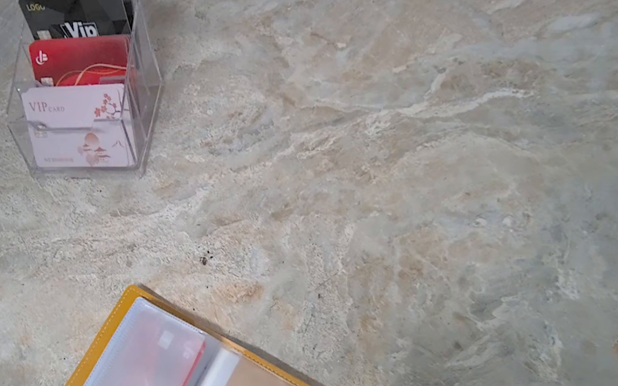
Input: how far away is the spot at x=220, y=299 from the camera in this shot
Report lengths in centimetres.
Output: 30.2 centimetres.
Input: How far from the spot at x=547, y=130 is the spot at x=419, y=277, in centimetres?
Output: 14.1 centimetres.
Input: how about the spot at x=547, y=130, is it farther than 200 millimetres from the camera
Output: Yes.
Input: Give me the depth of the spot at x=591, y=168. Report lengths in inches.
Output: 13.5 inches.
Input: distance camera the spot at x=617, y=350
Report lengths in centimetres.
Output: 27.9 centimetres.
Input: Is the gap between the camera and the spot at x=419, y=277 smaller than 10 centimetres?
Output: No.
